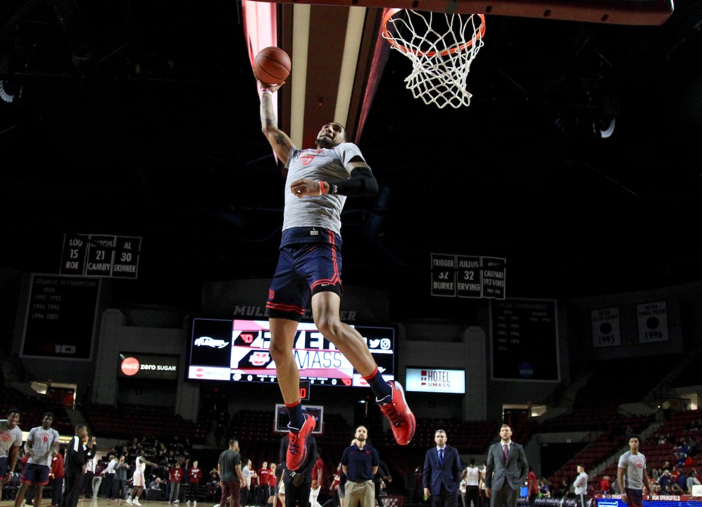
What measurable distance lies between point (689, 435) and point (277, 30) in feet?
63.0

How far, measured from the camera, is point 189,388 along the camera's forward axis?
25484mm

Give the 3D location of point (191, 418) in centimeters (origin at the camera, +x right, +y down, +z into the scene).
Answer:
(-594, 613, 2519)

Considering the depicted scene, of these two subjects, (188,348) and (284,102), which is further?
(188,348)

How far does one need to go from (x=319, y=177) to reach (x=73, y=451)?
7496mm

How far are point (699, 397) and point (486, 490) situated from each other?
62.7 ft

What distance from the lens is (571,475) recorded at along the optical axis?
2203 cm

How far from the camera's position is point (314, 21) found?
573cm

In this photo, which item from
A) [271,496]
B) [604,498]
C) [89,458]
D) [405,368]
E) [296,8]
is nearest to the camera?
[296,8]

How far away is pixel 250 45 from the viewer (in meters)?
7.64

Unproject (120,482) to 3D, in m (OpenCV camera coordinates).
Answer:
(-6.05, 6.01, 17.69)

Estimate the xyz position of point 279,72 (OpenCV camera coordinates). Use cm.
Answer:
(-45, -115, 430)

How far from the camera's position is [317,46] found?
607cm

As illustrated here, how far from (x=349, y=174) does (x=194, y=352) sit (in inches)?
815

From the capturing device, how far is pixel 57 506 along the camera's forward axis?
36.0 feet

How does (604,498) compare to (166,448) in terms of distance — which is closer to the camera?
(604,498)

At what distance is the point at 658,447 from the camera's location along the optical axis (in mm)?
20875

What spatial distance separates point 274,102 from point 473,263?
10773 millimetres

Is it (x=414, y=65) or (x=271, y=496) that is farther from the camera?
(x=271, y=496)

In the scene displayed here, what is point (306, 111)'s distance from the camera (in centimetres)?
724

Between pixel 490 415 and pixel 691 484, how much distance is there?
11.3 m

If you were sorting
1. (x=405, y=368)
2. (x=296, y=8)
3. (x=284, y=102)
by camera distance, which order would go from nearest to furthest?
(x=296, y=8)
(x=284, y=102)
(x=405, y=368)

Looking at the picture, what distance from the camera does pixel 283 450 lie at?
8.43 m
